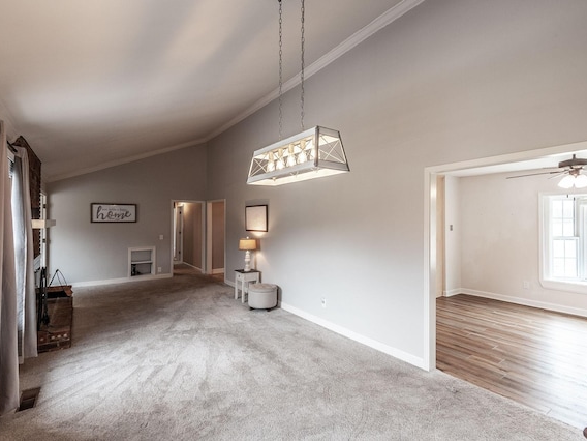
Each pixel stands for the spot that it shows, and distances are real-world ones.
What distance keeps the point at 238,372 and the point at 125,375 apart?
107 cm

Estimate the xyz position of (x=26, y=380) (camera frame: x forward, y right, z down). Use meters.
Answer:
(2.84, -2.47, 1.47)

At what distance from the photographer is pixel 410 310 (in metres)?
3.31

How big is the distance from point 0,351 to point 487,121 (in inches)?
170

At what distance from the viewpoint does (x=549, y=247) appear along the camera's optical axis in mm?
5596

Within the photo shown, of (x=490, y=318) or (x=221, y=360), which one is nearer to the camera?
(x=221, y=360)

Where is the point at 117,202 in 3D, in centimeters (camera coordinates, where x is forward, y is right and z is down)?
(743, -423, -43)

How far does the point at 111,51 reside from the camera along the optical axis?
7.50ft

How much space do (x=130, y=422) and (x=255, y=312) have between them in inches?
113

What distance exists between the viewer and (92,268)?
7119 mm

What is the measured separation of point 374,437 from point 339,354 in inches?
53.0

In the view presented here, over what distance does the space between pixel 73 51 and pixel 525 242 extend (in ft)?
23.1

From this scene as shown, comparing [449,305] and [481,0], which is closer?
[481,0]

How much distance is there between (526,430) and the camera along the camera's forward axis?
227cm

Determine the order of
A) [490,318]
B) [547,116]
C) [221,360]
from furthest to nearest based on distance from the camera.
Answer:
1. [490,318]
2. [221,360]
3. [547,116]

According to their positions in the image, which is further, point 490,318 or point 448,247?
point 448,247

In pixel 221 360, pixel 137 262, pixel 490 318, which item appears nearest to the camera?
pixel 221 360

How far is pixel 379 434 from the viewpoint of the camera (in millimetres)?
2198

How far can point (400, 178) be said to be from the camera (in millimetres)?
3427

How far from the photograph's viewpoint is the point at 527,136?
8.18ft

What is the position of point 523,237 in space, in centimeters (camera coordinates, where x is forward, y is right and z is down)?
(587, 425, 32)

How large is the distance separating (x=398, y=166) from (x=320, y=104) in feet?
5.50

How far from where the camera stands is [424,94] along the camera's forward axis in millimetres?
3195
